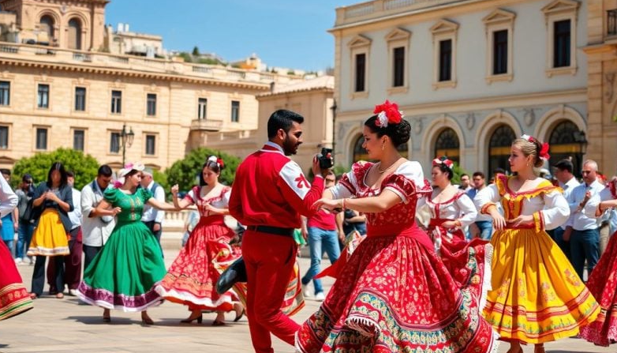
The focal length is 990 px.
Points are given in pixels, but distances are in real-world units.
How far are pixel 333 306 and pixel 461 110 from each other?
3295cm

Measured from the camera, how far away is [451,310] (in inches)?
225

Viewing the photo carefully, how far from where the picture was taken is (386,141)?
589 centimetres

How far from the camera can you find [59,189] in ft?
46.8

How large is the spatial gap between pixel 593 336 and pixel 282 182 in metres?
3.26

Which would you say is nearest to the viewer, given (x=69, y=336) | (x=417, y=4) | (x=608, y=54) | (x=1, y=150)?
(x=69, y=336)

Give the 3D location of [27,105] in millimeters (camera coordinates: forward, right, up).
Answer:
(66093, -18593, 4697)

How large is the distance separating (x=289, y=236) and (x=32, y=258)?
15654 millimetres

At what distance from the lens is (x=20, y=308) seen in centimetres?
851

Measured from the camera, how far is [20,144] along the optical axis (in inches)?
2610

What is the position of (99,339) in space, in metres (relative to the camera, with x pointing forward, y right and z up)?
(9.17, -1.92, -1.50)

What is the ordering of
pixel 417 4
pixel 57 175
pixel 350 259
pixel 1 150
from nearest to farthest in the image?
pixel 350 259 < pixel 57 175 < pixel 417 4 < pixel 1 150

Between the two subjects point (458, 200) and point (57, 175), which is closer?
point (458, 200)

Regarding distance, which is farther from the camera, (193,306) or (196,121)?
(196,121)

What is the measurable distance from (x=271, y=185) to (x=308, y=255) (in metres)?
17.8

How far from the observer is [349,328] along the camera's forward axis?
5470 mm

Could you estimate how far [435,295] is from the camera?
5.70 m

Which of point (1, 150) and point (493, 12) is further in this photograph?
point (1, 150)

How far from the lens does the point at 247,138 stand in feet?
197

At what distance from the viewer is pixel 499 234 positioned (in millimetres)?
8095

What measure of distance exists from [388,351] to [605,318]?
3.64 m

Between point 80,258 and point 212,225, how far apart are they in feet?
16.3

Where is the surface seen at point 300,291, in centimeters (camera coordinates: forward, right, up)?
(849, -7, -98)
